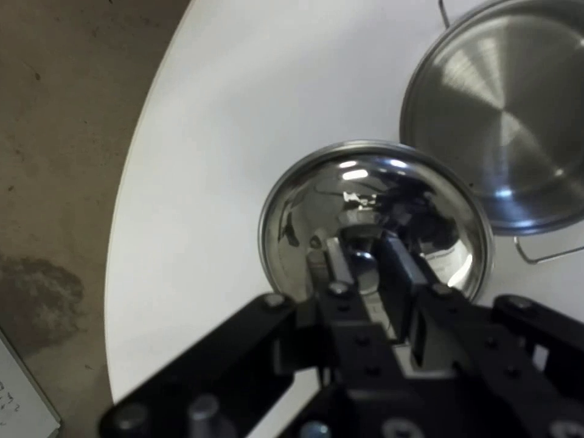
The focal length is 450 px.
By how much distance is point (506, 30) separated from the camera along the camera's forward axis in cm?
19.4

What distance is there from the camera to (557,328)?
0.113 metres

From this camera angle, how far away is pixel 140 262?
306 millimetres

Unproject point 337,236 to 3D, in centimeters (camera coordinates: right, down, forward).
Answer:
(1.8, 0.7, 17.9)

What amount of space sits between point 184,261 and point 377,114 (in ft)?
0.514

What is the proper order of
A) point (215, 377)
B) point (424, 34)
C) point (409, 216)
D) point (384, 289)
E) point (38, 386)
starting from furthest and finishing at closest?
1. point (38, 386)
2. point (424, 34)
3. point (409, 216)
4. point (384, 289)
5. point (215, 377)

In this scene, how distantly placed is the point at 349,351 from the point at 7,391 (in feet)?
5.901

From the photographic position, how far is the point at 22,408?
1528mm

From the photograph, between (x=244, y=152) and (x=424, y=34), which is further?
(x=244, y=152)

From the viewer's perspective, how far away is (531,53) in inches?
7.69

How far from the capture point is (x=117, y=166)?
1.162 m

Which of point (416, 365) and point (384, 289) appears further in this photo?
point (384, 289)

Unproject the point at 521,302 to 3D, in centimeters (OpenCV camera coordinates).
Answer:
(6.2, 2.2, 12.2)

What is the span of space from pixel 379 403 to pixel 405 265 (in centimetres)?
7.3

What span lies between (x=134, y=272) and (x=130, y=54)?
891mm

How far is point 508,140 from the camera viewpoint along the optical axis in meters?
0.209

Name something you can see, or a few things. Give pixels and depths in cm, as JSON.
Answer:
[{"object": "lid", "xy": [300, 225], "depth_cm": 19.4}]

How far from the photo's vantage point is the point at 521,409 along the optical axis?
0.078 metres
